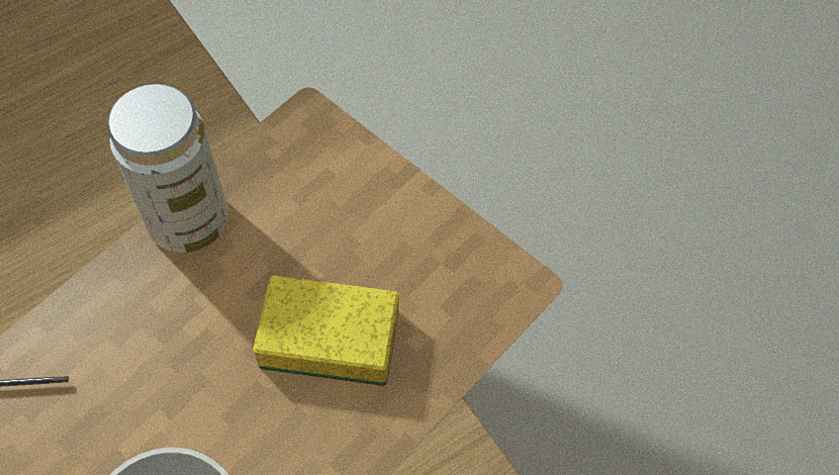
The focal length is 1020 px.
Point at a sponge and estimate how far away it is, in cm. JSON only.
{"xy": [326, 330], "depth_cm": 70.9}
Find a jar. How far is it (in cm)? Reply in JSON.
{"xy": [168, 166], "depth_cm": 67.4}
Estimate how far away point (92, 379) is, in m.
0.724
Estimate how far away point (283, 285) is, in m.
0.726
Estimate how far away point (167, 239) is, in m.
0.753
